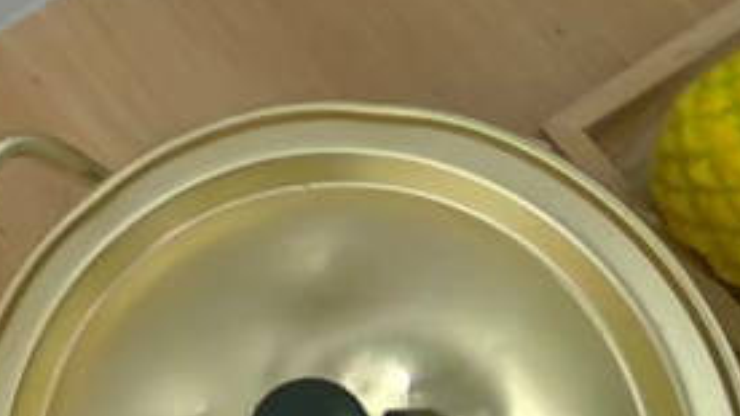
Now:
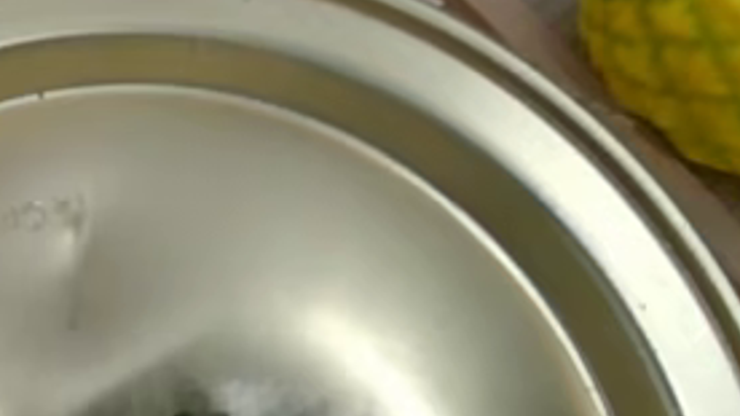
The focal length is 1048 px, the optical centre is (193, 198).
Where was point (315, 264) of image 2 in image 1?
[443, 286]
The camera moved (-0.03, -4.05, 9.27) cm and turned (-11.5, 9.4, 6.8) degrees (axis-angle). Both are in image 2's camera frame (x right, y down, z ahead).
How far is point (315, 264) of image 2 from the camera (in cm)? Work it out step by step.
Match in image 1: (443, 286)
Lens distortion: small
Without the rotation = (443, 286) rotated by (11.5, -9.4, -6.8) degrees = (263, 56)
Parallax in y = 56 − 264 = -208 px
Pixels from centre = 56 − 198 = -142 px
Depth = (focal length × move down − pixels from centre × move ahead) ÷ parallax = (1048 × (-4.05) − (-142) × 9.27) ÷ (-208) = (-4244.4 − (-1316.34)) ÷ (-208) = -2928.06 ÷ (-208) = 14.1 cm
